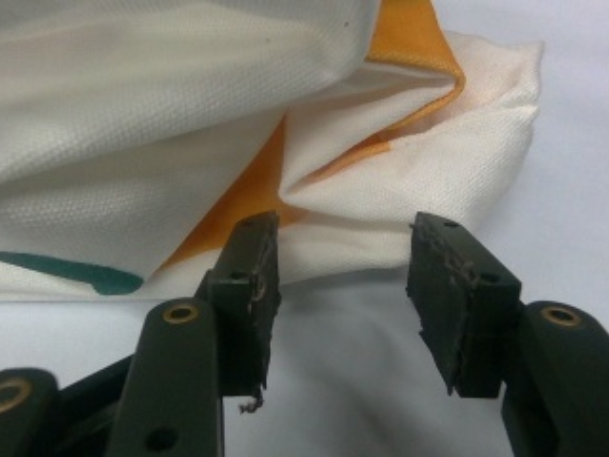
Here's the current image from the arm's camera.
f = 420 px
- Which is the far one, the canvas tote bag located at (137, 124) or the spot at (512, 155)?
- the spot at (512, 155)
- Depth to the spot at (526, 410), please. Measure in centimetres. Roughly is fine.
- around 6 centimetres
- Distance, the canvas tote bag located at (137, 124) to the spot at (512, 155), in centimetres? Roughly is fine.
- around 9 centimetres
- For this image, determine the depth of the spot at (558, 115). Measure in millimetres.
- around 171 millimetres
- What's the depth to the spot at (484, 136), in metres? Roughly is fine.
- around 0.11 metres
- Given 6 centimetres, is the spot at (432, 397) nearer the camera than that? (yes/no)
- no
